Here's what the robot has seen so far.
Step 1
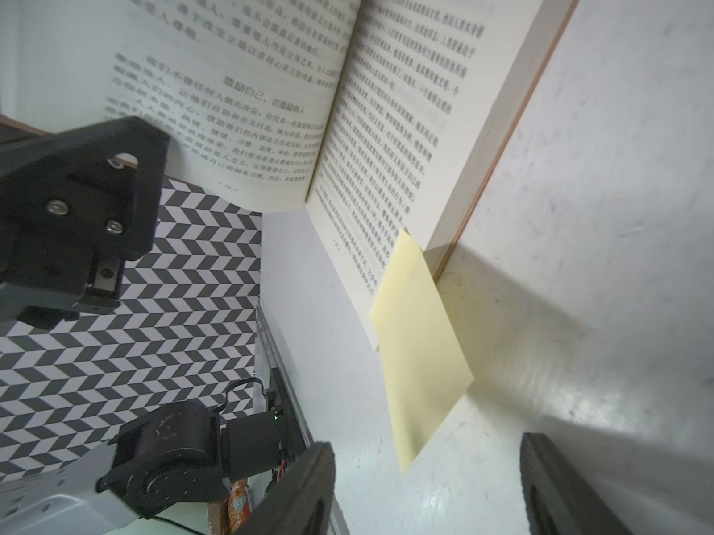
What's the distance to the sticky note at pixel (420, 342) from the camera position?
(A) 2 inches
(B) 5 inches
B
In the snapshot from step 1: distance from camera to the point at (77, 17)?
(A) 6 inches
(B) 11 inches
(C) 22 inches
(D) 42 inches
A
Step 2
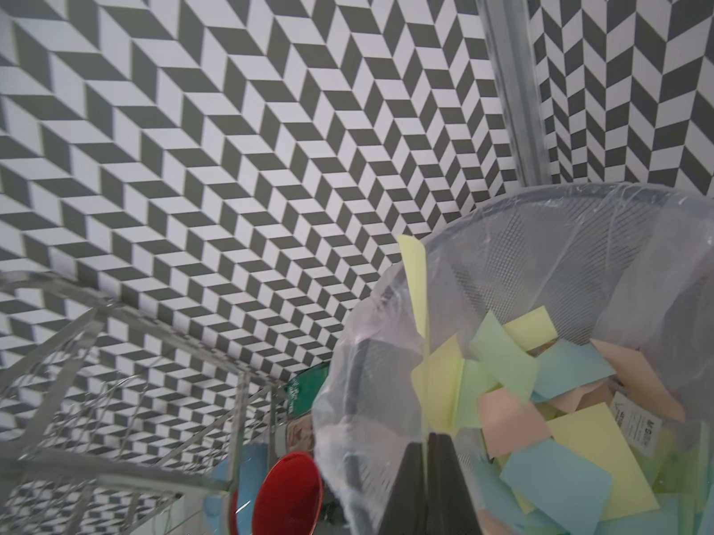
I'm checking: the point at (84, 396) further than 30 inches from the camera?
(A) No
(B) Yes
A
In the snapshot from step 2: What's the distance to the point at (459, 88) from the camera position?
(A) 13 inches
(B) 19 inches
A
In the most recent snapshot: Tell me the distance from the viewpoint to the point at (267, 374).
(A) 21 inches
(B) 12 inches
A
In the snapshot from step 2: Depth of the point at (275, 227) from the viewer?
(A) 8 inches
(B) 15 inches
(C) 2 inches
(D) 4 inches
B
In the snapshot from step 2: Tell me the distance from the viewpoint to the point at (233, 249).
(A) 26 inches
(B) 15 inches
B
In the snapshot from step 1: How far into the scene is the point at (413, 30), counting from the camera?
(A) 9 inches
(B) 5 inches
B
